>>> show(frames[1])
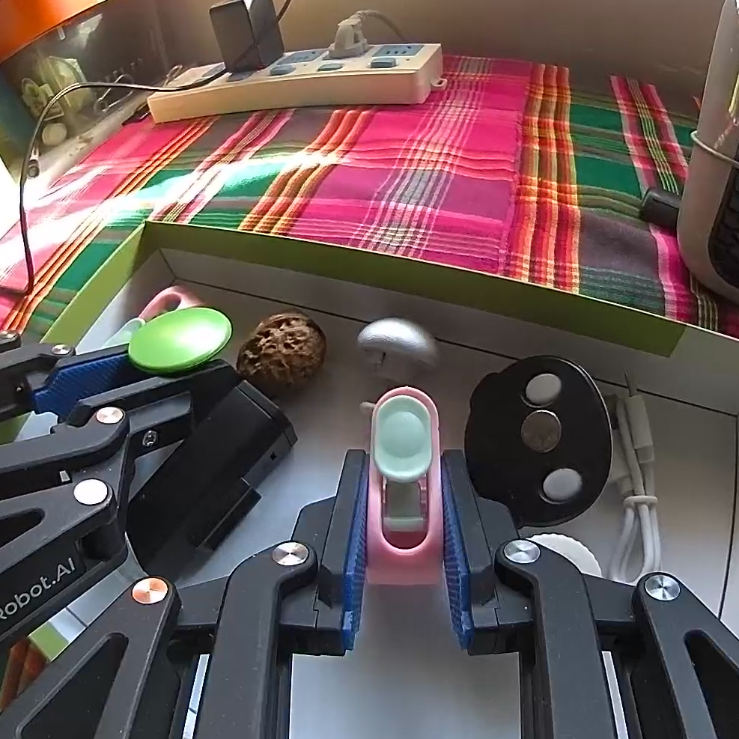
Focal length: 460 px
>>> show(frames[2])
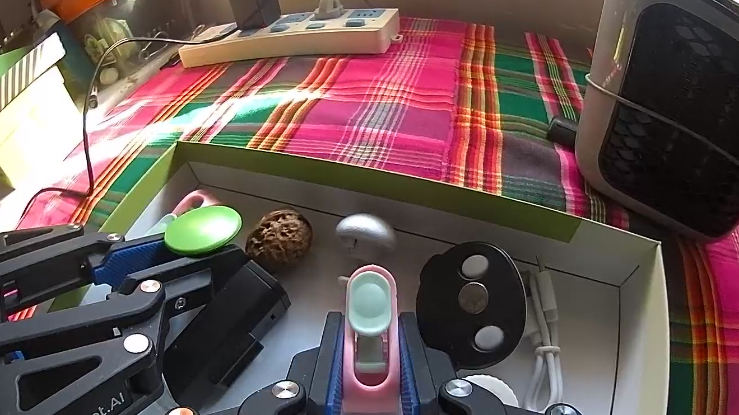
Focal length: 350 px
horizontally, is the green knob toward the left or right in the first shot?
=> left
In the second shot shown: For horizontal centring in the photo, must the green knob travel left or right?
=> right
